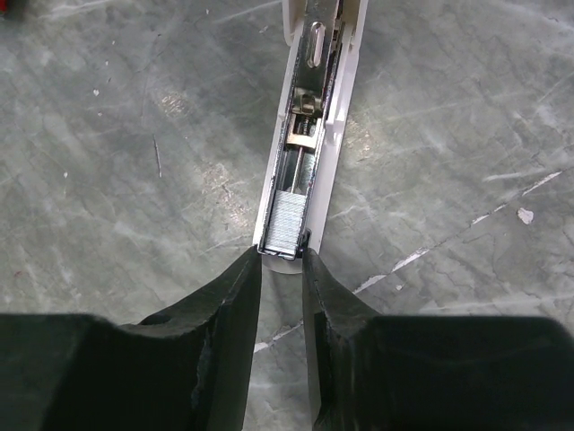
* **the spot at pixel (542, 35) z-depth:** 6 inches.
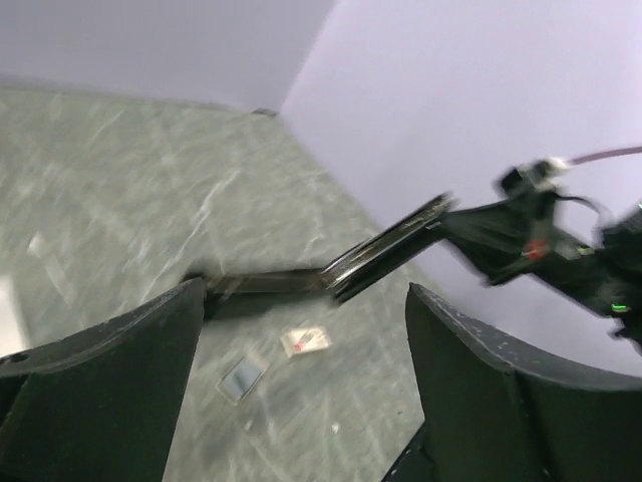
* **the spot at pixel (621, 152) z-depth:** 24 inches.
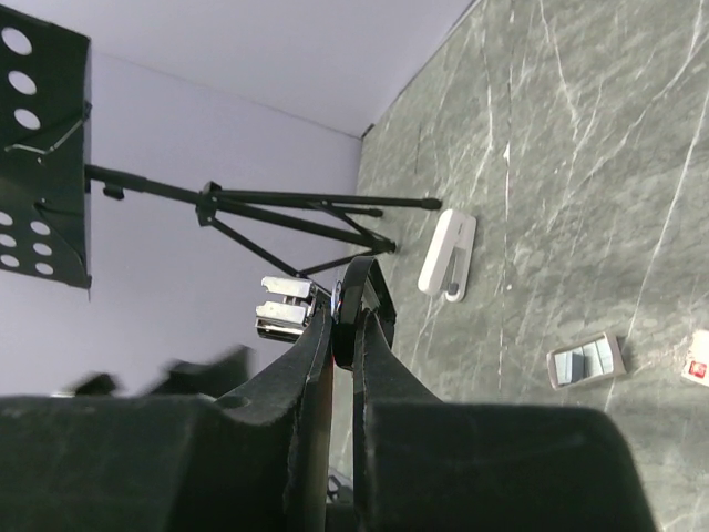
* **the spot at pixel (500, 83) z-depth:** 21 inches.
